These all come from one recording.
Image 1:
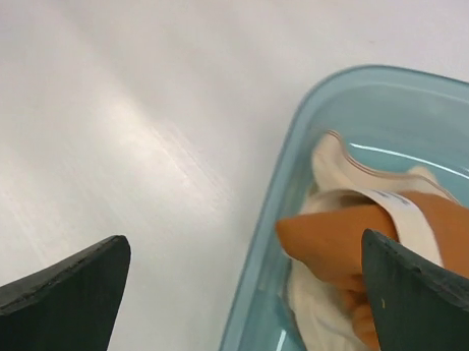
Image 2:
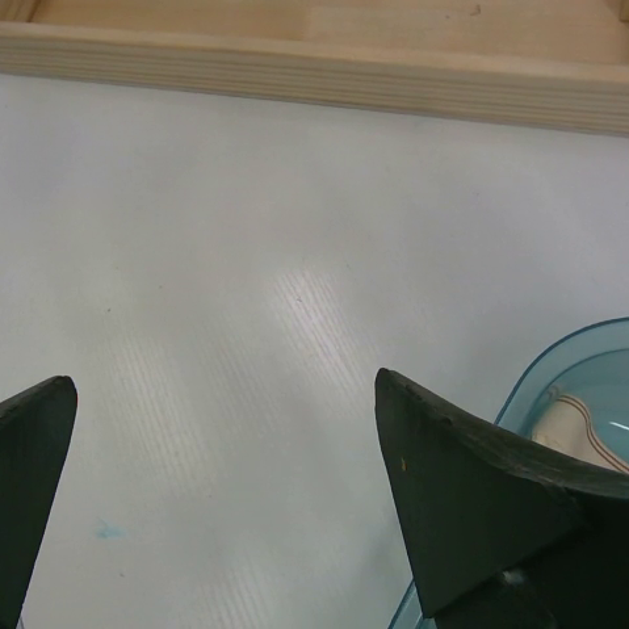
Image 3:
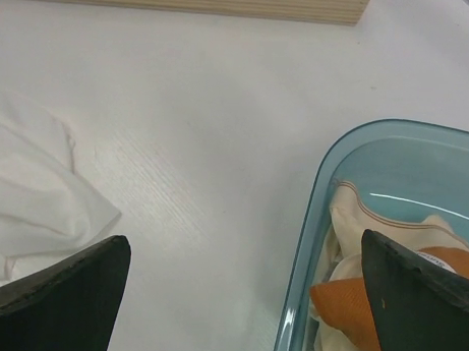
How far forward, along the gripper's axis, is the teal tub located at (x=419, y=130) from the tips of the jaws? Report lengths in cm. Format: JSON {"result_cm": 18}
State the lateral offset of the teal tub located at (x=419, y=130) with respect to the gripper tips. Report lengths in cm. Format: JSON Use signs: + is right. {"right_cm": 14}
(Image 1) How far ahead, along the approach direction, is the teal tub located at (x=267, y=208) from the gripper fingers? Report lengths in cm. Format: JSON {"result_cm": 11}
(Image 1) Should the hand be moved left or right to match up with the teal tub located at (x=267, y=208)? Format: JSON {"result": "right"}
